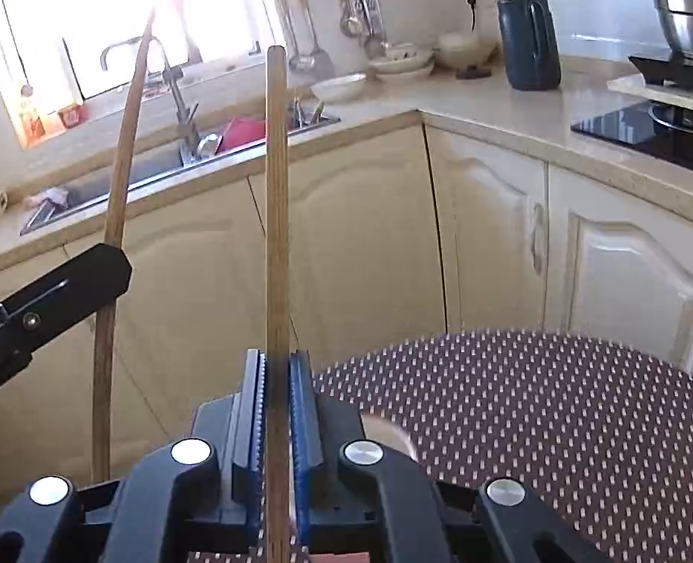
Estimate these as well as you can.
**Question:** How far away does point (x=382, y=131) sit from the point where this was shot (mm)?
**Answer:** 961

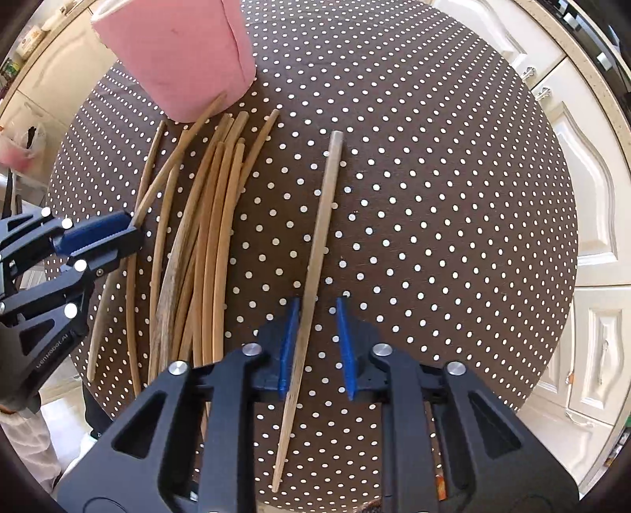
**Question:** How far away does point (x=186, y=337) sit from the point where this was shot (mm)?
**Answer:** 113

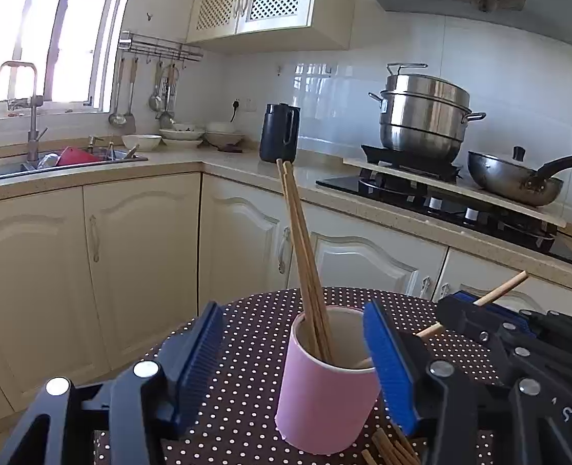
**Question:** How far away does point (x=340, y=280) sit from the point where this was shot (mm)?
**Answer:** 796

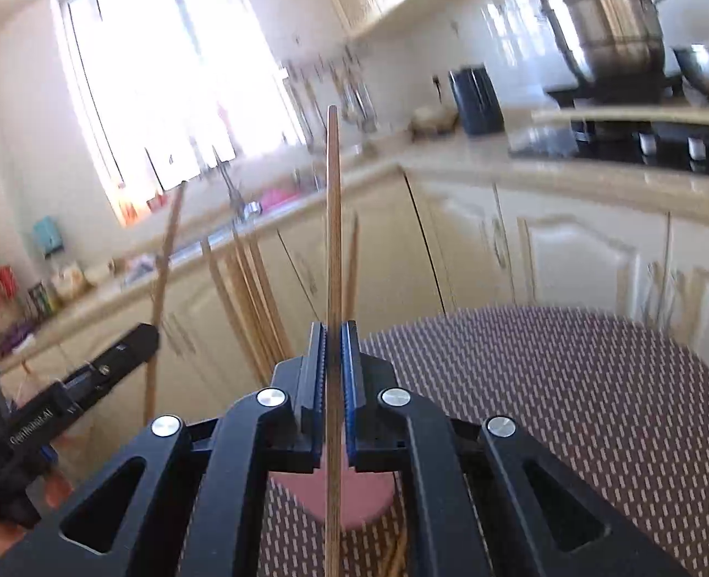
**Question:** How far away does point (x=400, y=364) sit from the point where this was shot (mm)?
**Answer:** 375

